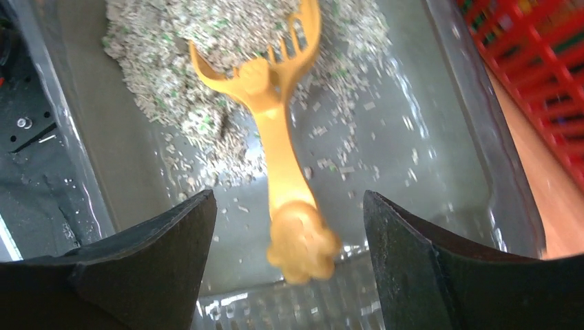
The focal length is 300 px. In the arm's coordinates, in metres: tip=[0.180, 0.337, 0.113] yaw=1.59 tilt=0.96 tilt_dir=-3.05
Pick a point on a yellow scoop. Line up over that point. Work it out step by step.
Yellow scoop: pixel (282, 158)
Going straight down, the gripper lands at: (284, 197)
Offset right in the picture ~ -0.001 m
Offset up in the picture ~ 0.023 m
Picture right, in the arm's axes = (cos(yaw), sin(yaw)) = (cos(1.59), sin(1.59)) = (-0.019, 1.000)
Picture up, in the arm's axes = (-sin(yaw), cos(yaw)) = (-1.000, -0.019)
Move = offset right * picture right + offset up * picture up = -0.001 * (-0.019, 1.000) + 0.023 * (-1.000, -0.019) = (-0.023, -0.001) m
Target = tip + move = (0.180, 0.337) + (-0.023, -0.001) = (0.157, 0.336) m
Length of the move = sqrt((-0.023)**2 + (-0.001)**2) = 0.023 m
Already lined up (within 0.02 m)? 0.023 >= 0.02, so no
